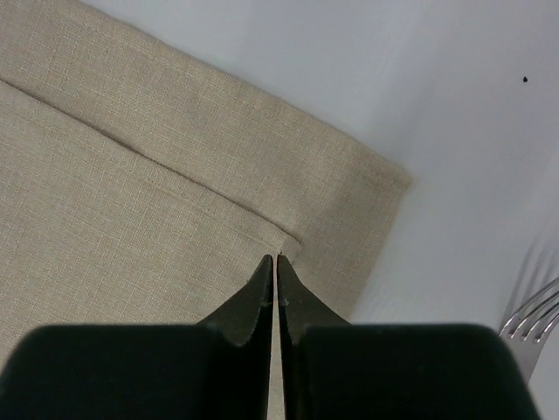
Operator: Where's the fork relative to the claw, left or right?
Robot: right
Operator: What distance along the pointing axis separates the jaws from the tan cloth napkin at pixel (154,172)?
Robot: about 4.1 centimeters
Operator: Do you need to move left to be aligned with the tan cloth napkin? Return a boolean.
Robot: true
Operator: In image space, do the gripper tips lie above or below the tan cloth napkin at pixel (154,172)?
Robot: below
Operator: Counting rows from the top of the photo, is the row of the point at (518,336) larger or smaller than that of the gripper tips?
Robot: larger
